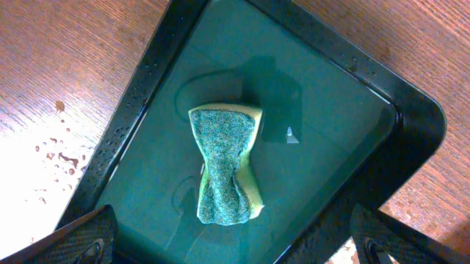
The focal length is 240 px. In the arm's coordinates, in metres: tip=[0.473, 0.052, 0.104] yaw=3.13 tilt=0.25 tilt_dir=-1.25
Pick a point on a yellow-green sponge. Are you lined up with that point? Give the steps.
Yellow-green sponge: at (224, 122)
Where the gripper would land: (243, 153)
Error right in the image ≈ -0.013 m
Error up in the image ≈ 0.024 m
Image right, in the arm's axes = (cos(yaw), sin(yaw)) = (cos(3.13), sin(3.13)) = (-1.000, 0.012)
Image up, in the arm's axes = (-sin(yaw), cos(yaw)) = (-0.012, -1.000)
Move = error right × image right + error up × image up = -0.013 × (-1.000, 0.012) + 0.024 × (-0.012, -1.000) = (0.013, -0.024) m
Target = tip + move = (0.473, 0.052) + (0.013, -0.024) = (0.486, 0.028) m
Distance to move = √(0.013² + (-0.024)²) = 0.027 m
Lined up (within 0.02 m)? 0.027 ≥ 0.02, so no
